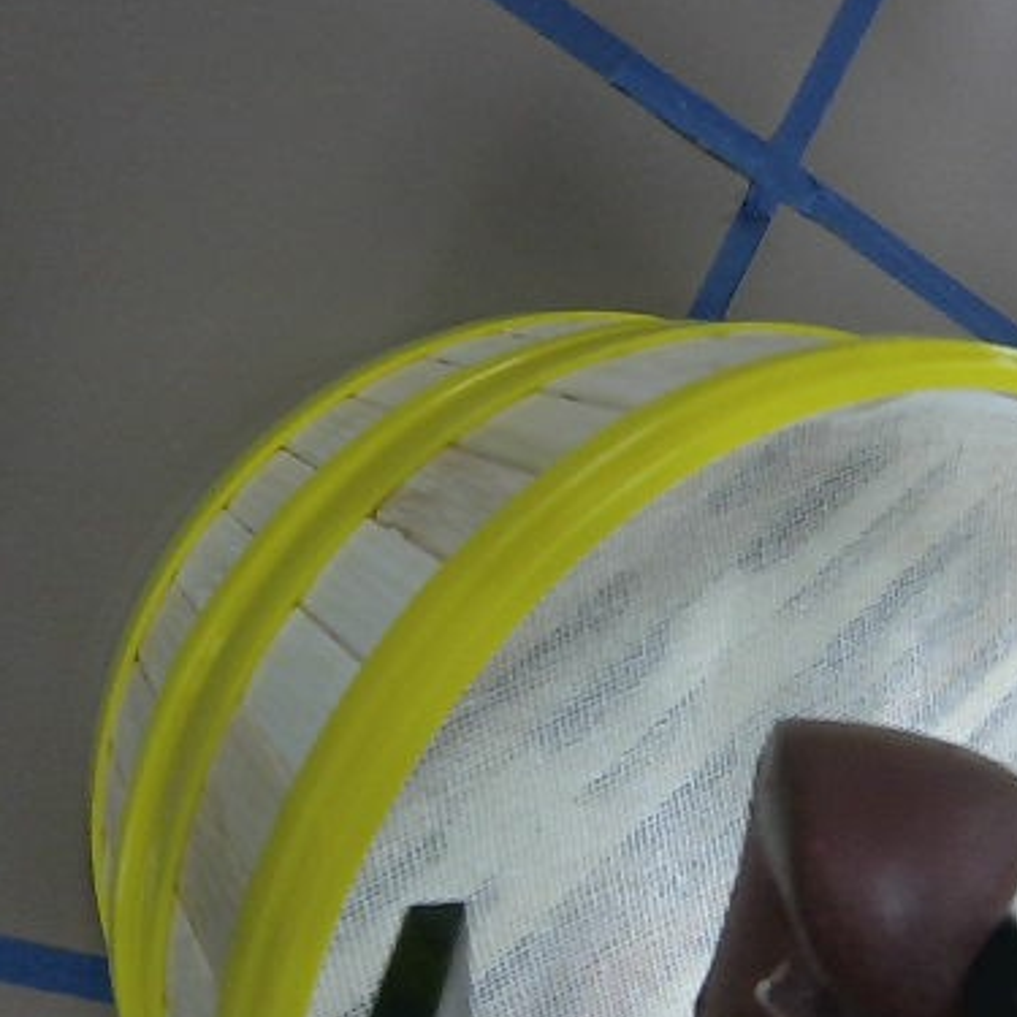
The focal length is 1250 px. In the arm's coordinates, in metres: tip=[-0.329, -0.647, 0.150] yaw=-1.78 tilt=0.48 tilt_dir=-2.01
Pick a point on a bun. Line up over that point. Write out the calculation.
Bun: at (885, 931)
Spot straight below the gripper: (703, 964)
Offset right in the image ≈ 0.008 m
Offset up in the image ≈ 0.015 m
Image right, in the arm's axes = (cos(yaw), sin(yaw)) = (cos(-1.78), sin(-1.78)) = (-0.208, -0.978)
Image up, in the arm's axes = (-sin(yaw), cos(yaw)) = (0.978, -0.208)
Move = offset right × image right + offset up × image up = 0.008 × (-0.208, -0.978) + 0.015 × (0.978, -0.208) = (0.013, -0.011) m
New position = tip + move = (-0.329, -0.647) + (0.013, -0.011) = (-0.316, -0.658) m
Distance to move = √(0.013² + (-0.011)²) = 0.017 m
Lined up already (within 0.02 m)? 0.017 < 0.02, so yes
